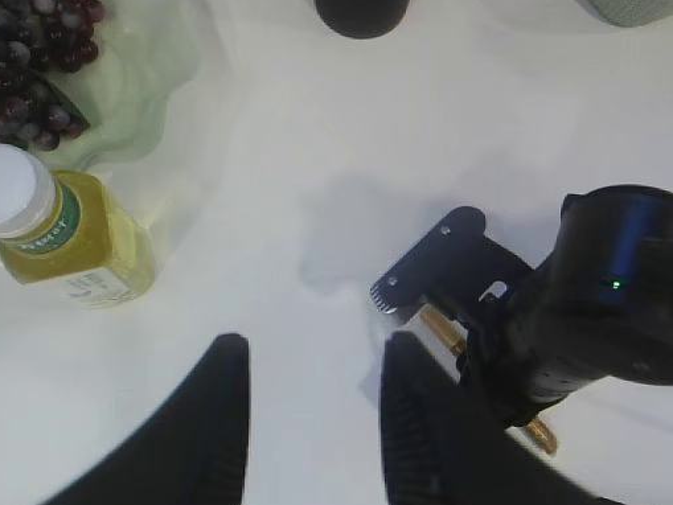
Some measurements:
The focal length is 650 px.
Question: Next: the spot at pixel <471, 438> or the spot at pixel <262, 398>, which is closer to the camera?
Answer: the spot at pixel <471, 438>

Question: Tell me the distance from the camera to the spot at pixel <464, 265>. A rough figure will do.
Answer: 42 cm

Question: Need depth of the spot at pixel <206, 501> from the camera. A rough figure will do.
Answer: 8 cm

